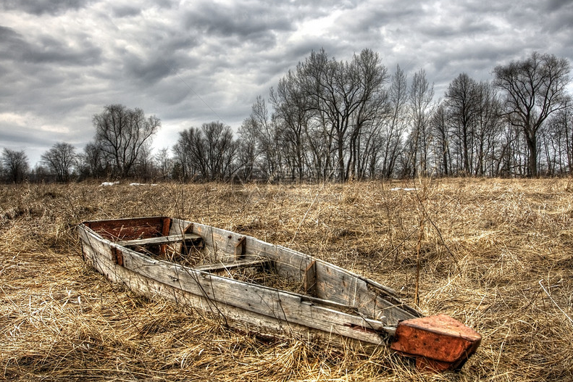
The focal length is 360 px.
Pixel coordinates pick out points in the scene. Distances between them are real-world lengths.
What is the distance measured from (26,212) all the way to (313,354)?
27.5ft

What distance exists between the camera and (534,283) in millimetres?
4070

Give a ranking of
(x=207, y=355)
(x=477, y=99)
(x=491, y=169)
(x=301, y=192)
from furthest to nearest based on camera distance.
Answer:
1. (x=477, y=99)
2. (x=491, y=169)
3. (x=301, y=192)
4. (x=207, y=355)

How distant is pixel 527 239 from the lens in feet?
18.9

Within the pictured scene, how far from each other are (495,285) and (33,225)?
787 centimetres

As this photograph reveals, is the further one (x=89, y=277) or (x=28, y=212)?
(x=28, y=212)

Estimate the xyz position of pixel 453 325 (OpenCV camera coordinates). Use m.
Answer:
(1.00, 0.80, 2.16)

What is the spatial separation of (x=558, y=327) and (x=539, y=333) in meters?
0.15

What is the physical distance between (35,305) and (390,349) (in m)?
3.66

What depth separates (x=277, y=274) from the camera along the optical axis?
3.93m

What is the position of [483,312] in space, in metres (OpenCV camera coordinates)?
(1.86, 1.14, 3.41)

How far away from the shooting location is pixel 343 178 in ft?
59.8

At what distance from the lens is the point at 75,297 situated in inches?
161

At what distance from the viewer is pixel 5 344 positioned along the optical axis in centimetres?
303

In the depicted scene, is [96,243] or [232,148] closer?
[96,243]

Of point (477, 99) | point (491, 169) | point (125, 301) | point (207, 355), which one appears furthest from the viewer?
point (477, 99)

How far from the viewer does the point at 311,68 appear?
3566 cm

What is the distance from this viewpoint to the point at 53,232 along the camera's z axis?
6.54m

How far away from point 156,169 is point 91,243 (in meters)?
8.82

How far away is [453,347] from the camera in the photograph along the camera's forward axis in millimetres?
2032

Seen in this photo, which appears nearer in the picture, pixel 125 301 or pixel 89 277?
pixel 125 301

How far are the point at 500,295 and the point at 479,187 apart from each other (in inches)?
381

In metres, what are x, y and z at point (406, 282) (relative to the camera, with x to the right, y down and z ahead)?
(1.33, 1.01, 3.97)
